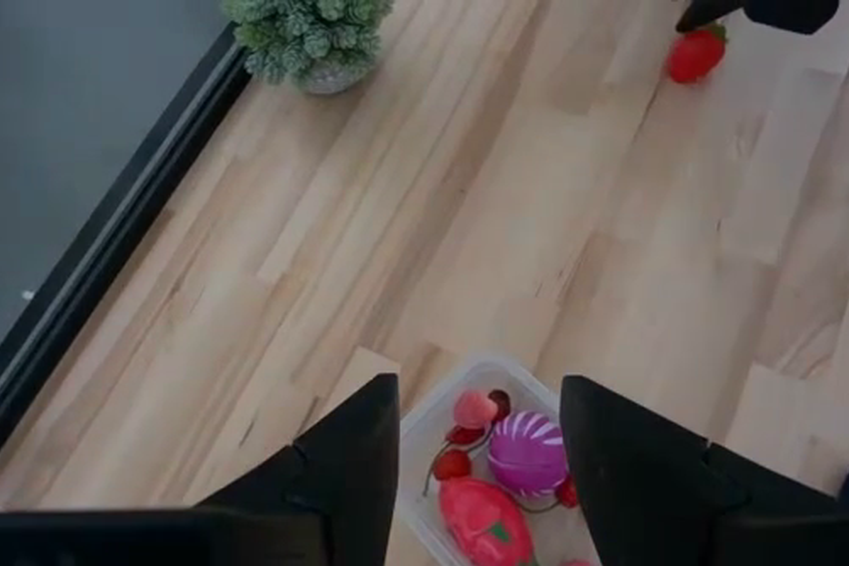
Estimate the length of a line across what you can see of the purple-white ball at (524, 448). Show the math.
Real span ≈ 5.6 cm
Edge pixels: (517, 411), (534, 499)
Span in the image = √((534 − 517)² + (499 − 411)²) = 90 px
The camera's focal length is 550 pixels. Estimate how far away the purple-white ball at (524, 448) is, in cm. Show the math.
Depth = focal length × real span ÷ span in the image = 550 × 5.6 ÷ 90 = 34.2 cm
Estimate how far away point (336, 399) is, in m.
0.432
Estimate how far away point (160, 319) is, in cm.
48.6
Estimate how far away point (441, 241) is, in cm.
46.8
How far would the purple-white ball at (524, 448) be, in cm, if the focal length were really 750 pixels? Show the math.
Depth = focal length × real span ÷ span in the image = 750 × 5.6 ÷ 90 = 46.7 cm
